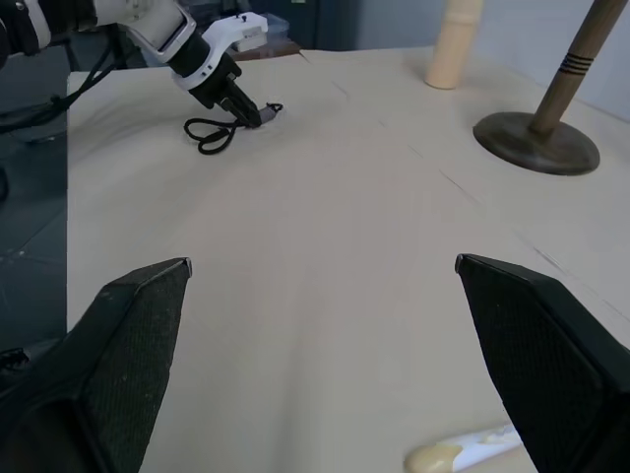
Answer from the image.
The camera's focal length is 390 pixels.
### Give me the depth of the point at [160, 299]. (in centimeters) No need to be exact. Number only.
8

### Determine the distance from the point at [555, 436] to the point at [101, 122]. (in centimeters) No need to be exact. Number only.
52

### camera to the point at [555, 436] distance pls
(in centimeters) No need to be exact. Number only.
6

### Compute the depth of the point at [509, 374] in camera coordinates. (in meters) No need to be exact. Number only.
0.08

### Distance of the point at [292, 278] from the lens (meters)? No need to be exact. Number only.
0.30

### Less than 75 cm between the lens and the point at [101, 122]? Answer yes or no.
Yes

